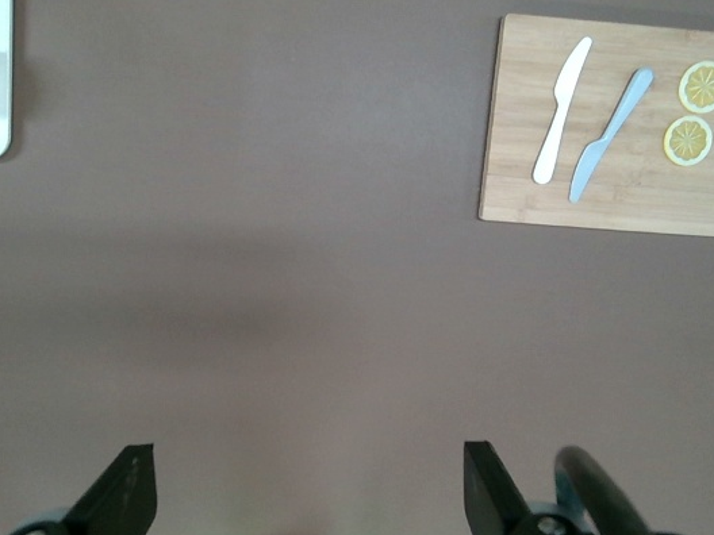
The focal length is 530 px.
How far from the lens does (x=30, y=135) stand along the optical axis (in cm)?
60.3

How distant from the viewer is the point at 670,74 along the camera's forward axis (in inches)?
24.61

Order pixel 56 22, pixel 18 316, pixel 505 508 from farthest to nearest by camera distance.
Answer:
1. pixel 18 316
2. pixel 56 22
3. pixel 505 508

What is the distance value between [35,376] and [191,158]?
347 millimetres

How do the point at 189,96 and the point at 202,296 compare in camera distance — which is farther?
the point at 202,296

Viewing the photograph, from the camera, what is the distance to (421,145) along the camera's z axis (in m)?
0.632

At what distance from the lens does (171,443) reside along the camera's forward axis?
686 millimetres

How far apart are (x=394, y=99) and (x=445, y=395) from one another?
0.383 m

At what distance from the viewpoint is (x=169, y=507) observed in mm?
703

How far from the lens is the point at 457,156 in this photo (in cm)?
63.7

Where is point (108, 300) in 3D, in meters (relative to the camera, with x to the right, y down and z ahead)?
(-0.311, 0.041, 0.645)

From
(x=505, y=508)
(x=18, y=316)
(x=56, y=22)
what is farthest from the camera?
(x=18, y=316)

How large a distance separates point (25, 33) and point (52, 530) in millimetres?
658

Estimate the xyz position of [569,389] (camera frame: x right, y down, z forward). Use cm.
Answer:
(28.4, 16.3, 70.4)

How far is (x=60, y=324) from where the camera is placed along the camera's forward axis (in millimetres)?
648

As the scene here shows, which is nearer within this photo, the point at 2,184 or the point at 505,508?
the point at 505,508

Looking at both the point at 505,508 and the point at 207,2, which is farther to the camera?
the point at 207,2

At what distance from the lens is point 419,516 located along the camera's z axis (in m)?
0.728

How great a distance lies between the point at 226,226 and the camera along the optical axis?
637 mm

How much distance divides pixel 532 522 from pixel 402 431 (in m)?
0.618

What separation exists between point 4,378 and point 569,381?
2.417 ft

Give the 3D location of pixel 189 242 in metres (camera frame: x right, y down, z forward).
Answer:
(-0.206, -0.031, 0.638)

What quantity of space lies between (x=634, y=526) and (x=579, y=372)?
650mm
